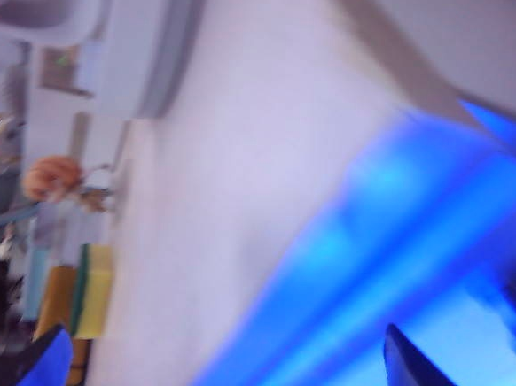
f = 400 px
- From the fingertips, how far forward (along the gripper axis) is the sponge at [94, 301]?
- 21.6 centimetres
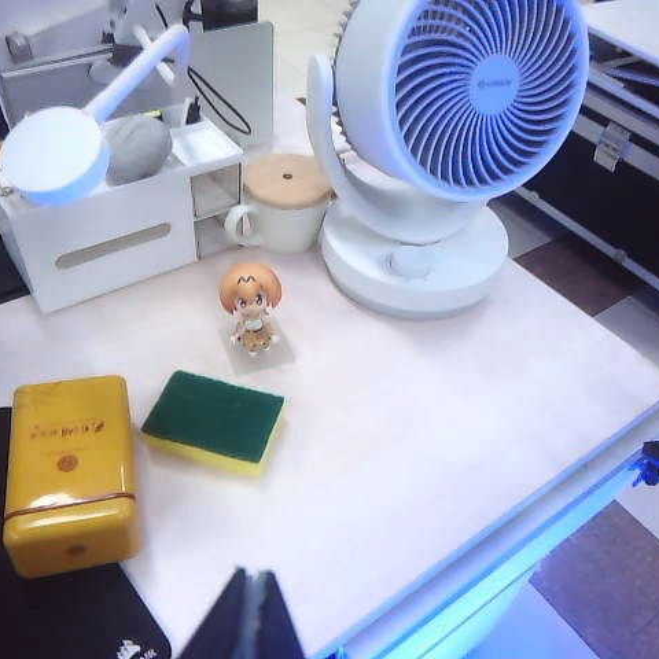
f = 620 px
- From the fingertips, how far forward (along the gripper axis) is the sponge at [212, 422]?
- 35.4 centimetres
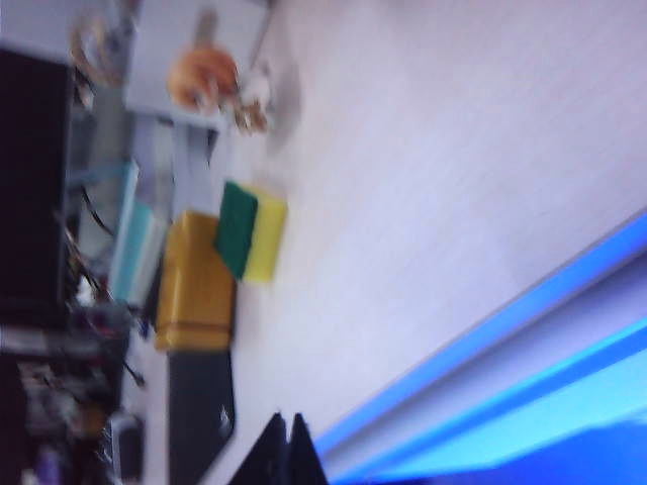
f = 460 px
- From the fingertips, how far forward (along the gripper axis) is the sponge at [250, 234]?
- 25.9 centimetres
